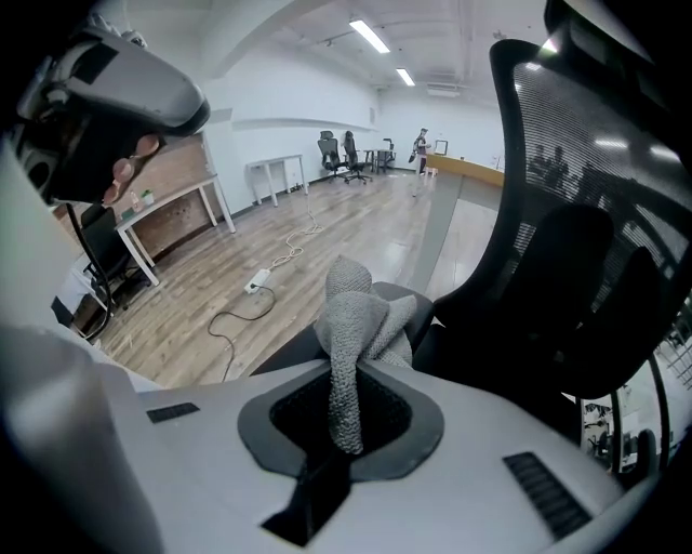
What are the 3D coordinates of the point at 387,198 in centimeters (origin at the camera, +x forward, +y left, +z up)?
(247.5, -66.6, 132.1)

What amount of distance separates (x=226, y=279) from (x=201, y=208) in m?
1.697

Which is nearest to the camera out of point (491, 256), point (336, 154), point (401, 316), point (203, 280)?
point (401, 316)

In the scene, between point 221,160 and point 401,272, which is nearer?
point 401,272

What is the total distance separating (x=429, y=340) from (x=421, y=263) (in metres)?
0.194

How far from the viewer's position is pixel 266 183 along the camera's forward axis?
2547mm

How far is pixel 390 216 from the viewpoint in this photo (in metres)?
1.897

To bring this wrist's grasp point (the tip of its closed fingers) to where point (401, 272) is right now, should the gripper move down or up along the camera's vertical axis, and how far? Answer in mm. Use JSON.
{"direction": "up", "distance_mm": 103}

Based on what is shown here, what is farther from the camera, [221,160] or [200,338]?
[221,160]

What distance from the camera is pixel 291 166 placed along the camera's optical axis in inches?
112.67

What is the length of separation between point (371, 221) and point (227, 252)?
1.613m

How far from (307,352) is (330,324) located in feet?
0.144

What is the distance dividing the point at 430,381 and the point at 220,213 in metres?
3.081

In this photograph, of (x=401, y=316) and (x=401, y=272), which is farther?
(x=401, y=272)

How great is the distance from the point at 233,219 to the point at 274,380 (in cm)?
297.2

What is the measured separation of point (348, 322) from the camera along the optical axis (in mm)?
104

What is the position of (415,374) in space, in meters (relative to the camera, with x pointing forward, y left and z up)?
(0.076, -0.037, -0.051)

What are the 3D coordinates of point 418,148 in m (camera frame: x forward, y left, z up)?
(3.644, -2.019, 3.659)

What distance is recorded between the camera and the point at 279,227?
1811mm

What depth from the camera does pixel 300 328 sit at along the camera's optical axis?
839 millimetres

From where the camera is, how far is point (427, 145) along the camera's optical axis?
3522mm

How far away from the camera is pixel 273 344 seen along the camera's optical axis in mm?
769

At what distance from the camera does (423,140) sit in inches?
137.54

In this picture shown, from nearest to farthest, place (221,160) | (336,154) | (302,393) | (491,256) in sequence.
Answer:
(302,393), (491,256), (221,160), (336,154)

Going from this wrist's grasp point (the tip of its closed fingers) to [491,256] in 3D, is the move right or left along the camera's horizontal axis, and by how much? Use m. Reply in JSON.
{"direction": "right", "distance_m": 0.216}

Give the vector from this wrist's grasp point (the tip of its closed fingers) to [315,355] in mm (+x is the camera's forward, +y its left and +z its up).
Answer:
(21, 19, -11)

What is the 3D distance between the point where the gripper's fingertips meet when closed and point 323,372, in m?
0.024
